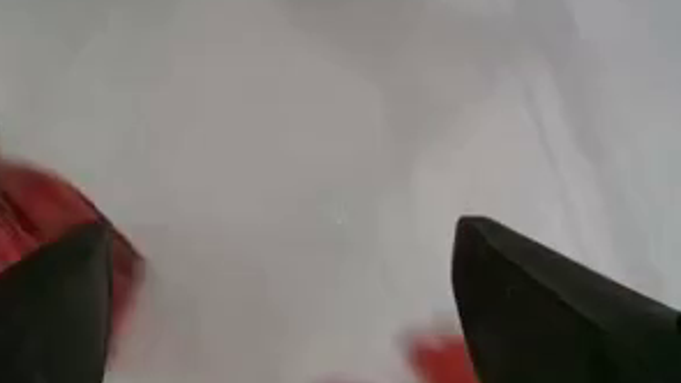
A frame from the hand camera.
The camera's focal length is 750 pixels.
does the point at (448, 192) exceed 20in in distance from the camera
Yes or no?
No.
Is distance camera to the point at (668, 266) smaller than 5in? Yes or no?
No.
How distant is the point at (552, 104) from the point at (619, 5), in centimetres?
About 7.0cm.
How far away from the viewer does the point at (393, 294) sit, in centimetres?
About 29.9cm.
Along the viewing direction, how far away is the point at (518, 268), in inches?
About 3.6in.
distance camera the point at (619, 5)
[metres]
About 0.370m.
